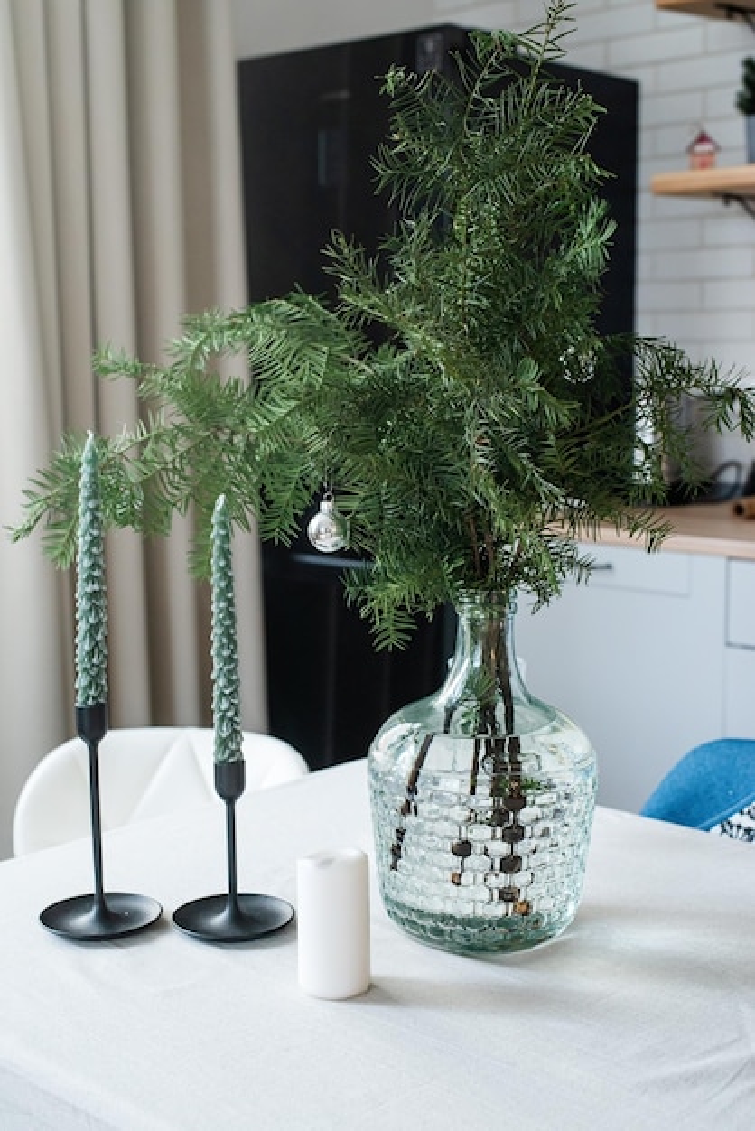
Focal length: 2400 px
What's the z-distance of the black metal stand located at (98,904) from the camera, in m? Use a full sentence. The distance from the camera to the black metal stand located at (98,904) is 2.02 meters.
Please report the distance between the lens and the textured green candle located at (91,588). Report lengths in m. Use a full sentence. The textured green candle located at (91,588) has a depth from the camera of 1.95 meters.
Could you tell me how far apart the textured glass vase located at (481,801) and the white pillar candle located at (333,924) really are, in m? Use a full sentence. The estimated distance from the white pillar candle located at (333,924) to the textured glass vase located at (481,801) is 0.16 meters.
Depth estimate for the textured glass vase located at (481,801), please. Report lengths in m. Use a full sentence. The distance between the camera and the textured glass vase located at (481,801) comes out to 1.92 meters.
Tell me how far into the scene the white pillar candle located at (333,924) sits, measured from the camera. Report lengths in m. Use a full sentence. The camera sees the white pillar candle located at (333,924) at a depth of 1.87 meters.
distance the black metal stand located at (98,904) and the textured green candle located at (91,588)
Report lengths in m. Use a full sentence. From the black metal stand located at (98,904) to the textured green candle located at (91,588) it is 0.28 meters.
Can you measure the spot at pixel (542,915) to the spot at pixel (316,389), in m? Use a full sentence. As the crow flies, the spot at pixel (542,915) to the spot at pixel (316,389) is 0.46 meters.
